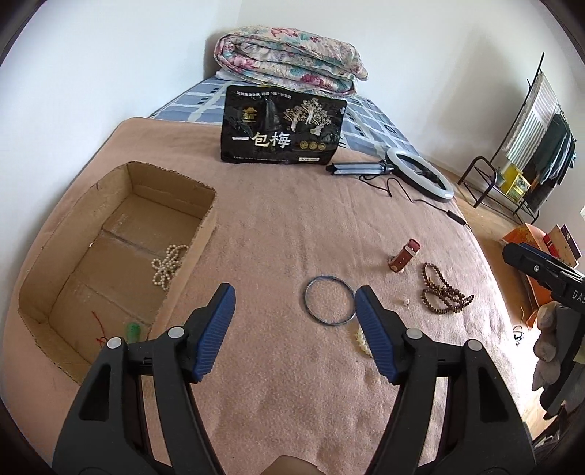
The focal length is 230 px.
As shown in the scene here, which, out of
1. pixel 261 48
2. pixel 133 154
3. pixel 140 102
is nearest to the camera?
pixel 133 154

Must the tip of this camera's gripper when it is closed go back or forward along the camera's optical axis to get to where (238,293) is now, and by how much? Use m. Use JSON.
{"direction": "forward", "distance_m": 0.115}

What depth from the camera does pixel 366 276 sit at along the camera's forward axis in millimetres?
306

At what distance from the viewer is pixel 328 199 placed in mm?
402

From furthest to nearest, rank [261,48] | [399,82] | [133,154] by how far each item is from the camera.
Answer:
[399,82]
[261,48]
[133,154]

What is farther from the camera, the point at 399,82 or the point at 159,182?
the point at 399,82

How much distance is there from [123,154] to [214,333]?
456 millimetres

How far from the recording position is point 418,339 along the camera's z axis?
0.219 feet

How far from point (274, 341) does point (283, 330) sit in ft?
0.054

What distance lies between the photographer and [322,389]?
193 mm

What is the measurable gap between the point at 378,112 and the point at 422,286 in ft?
3.863

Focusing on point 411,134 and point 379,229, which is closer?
point 379,229

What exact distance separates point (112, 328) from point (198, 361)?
198mm

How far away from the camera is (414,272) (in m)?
0.336

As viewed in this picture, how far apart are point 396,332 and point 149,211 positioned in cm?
32.3

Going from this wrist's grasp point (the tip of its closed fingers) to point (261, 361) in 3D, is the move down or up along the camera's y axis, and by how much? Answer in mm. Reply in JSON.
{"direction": "down", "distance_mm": 100}

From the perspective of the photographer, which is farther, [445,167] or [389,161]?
[445,167]

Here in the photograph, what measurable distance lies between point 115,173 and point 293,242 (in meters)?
0.278

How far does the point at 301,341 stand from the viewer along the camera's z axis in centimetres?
22.6

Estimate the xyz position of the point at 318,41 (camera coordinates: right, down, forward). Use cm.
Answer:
(11.7, -86.6, 75.6)

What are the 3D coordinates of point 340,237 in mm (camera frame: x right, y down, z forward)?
(73, 11, 345)

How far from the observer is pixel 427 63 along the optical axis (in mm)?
1089

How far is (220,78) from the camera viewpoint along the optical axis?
2.839 ft

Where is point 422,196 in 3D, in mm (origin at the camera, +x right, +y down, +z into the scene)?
(341, -90, 522)

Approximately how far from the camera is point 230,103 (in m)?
0.331

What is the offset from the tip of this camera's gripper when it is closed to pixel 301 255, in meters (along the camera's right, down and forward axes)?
(0.012, 0.000, 0.174)

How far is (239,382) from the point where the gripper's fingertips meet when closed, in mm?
137
